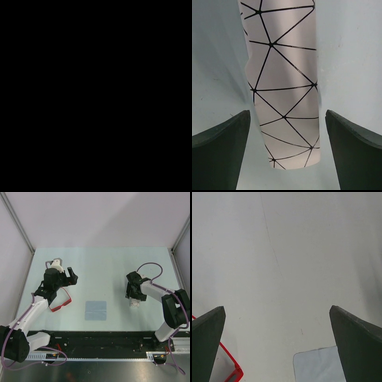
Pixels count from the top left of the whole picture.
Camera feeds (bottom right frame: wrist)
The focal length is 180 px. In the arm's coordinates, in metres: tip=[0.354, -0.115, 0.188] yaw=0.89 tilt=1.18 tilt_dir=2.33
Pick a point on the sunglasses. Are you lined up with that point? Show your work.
Sunglasses: pixel (231, 381)
Spot straight below the gripper: (245, 321)
Offset right in the picture ≈ -0.019 m
Offset up in the picture ≈ -0.088 m
Picture right, in the arm's axes = (cos(yaw), sin(yaw)) = (cos(0.89), sin(0.89)) = (0.629, 0.777)
Picture up, in the arm's axes = (-sin(yaw), cos(yaw)) = (-0.777, 0.629)
Move = offset right × picture right + offset up × picture up = -0.019 × (0.629, 0.777) + (-0.088) × (-0.777, 0.629) = (0.056, -0.070) m
Goal = tip + move = (0.354, -0.115) + (0.056, -0.070) = (0.410, -0.185) m
Distance to move = √(0.056² + (-0.070)²) = 0.090 m
Lined up (within 0.02 m)? 0.090 ≥ 0.02, so no
